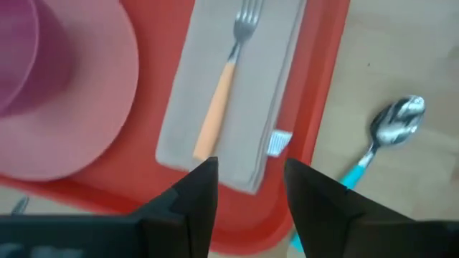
Which direction, left or right in the image, do you nudge the orange-handled fork at x=222, y=86 to move it farther from the teal-handled spoon at x=387, y=132? Answer in JSON.
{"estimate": "left"}
Which border of the frame, right or left, lies furthest from the teal-handled spoon at x=387, y=132? Answer in JSON.
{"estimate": "left"}
Measuring in pixels up from the bottom edge of the photo, is the teal-handled spoon at x=387, y=132 at a greater height than the orange-handled fork at x=222, y=86? Answer in JSON.
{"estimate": "no"}
